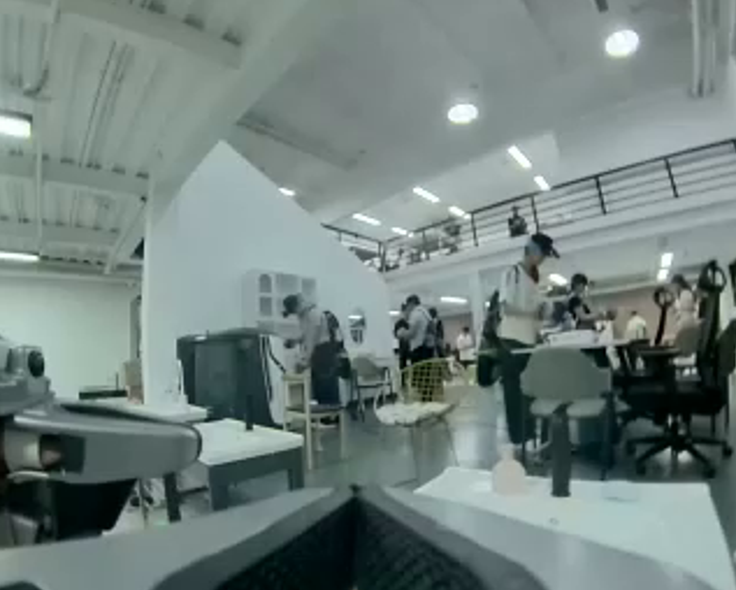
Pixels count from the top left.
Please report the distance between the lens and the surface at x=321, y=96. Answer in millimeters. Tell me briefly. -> Looking through the camera, the surface at x=321, y=96 is about 5901 mm away.
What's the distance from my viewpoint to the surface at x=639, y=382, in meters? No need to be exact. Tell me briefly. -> The camera sees the surface at x=639, y=382 at a depth of 1.87 m.
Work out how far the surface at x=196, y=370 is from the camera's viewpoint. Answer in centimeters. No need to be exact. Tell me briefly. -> The range from the camera to the surface at x=196, y=370 is 270 cm.
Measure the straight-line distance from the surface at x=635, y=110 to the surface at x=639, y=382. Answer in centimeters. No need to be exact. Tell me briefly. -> distance from the surface at x=635, y=110 to the surface at x=639, y=382 is roughly 583 cm
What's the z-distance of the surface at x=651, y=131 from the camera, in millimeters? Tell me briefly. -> Relative to the camera, the surface at x=651, y=131 sits at a depth of 4839 mm.
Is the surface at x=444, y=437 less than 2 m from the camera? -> no
